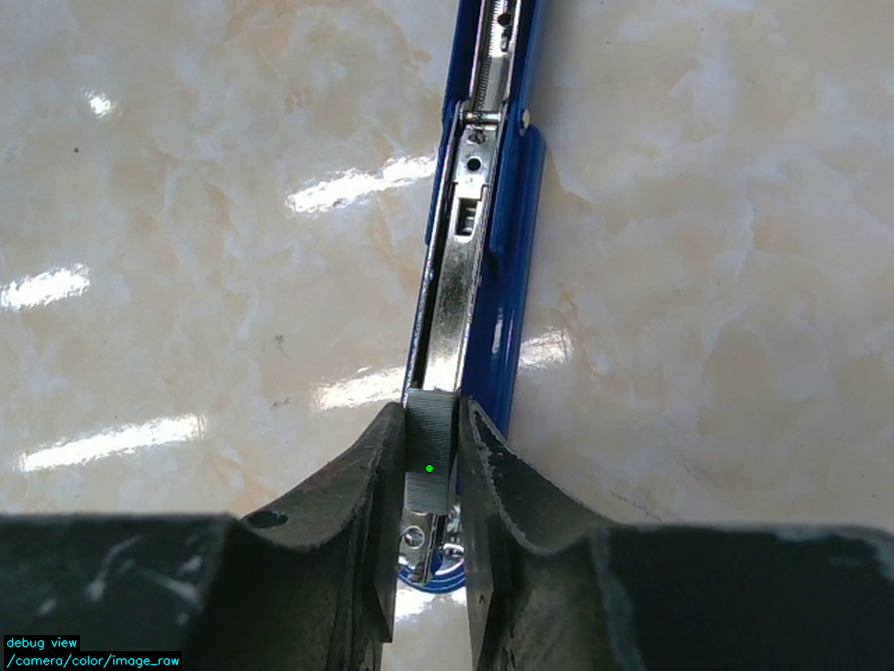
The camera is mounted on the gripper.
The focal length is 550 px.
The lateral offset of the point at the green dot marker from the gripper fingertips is 0.1 centimetres to the left.
